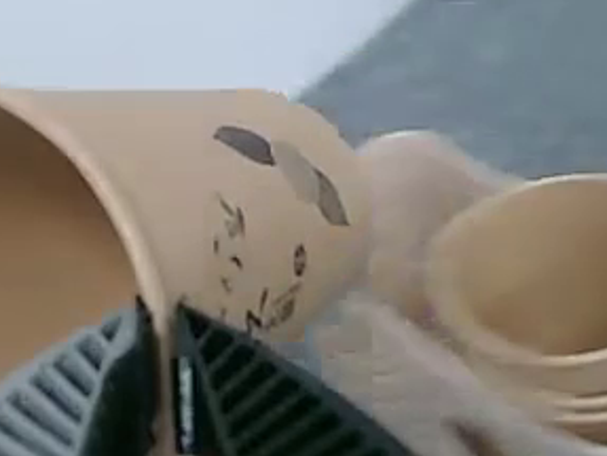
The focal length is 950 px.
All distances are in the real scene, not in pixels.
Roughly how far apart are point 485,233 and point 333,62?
1.188 ft

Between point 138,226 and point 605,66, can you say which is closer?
point 138,226

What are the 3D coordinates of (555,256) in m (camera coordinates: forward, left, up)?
(0.311, -0.079, -0.009)

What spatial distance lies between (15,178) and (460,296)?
0.528 feet

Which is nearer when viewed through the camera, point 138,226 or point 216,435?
point 216,435

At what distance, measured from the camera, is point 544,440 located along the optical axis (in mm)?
275

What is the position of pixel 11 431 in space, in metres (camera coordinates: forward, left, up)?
(0.098, 0.030, -0.021)

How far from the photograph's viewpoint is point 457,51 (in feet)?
2.11

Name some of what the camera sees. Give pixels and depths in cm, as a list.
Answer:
- held cup [47, 220]: 17.8 cm

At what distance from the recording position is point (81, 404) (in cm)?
10.2

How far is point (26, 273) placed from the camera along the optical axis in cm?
17.8

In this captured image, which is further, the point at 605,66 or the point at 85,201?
the point at 605,66

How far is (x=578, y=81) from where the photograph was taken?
59.6 cm

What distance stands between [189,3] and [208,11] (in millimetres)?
16

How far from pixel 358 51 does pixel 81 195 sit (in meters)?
0.50

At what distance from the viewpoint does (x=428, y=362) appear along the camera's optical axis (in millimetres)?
300

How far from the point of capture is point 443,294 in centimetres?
29.1

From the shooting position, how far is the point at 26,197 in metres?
0.17
